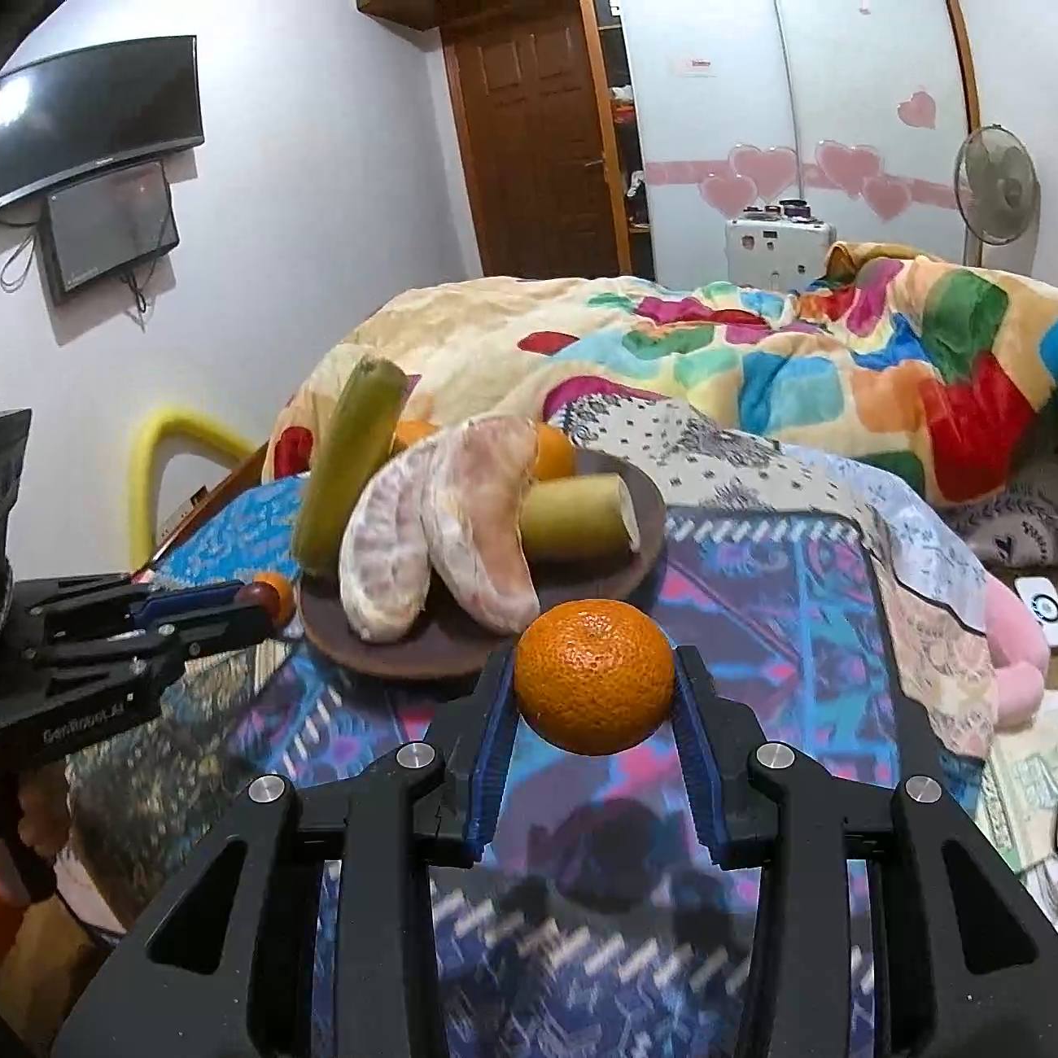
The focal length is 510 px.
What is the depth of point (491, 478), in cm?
21.5
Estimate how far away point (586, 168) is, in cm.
207.0
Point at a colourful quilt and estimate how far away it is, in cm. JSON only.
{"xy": [936, 373], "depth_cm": 46.5}
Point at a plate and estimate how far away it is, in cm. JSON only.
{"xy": [448, 644], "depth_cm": 20.6}
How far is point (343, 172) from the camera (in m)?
1.462
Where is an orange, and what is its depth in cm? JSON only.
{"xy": [592, 662], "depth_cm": 10.2}
